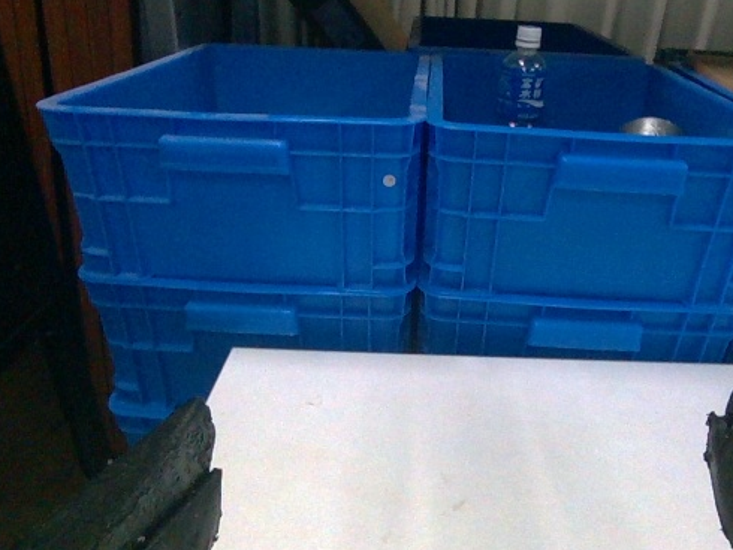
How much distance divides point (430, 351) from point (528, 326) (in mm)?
100

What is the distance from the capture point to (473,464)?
1.435 ft

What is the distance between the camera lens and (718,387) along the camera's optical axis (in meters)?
0.508

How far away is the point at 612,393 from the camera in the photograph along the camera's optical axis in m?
0.503

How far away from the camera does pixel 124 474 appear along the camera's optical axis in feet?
0.273

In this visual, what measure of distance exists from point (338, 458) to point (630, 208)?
31.2 cm

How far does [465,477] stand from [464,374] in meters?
0.117

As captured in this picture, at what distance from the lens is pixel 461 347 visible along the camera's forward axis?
0.579 m

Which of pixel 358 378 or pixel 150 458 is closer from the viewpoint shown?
pixel 150 458

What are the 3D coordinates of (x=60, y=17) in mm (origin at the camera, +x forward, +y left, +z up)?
(863, 415, 353)

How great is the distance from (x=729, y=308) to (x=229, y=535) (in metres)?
0.464

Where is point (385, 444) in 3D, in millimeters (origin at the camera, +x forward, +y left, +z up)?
(456, -15, -129)

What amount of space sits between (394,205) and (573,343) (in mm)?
210

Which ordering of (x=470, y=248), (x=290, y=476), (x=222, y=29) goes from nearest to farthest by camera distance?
(x=290, y=476)
(x=470, y=248)
(x=222, y=29)

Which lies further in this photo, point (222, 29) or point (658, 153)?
point (222, 29)

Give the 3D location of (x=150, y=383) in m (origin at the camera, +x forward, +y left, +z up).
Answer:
(0.626, 0.216, -0.110)

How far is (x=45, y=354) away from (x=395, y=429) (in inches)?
31.35

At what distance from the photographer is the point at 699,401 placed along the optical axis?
0.494 metres

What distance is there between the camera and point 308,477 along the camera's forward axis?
430 millimetres

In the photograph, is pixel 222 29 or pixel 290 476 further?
pixel 222 29

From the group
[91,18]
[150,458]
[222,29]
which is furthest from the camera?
[222,29]

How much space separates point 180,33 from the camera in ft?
2.637

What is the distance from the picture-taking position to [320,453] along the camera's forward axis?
1.475 ft
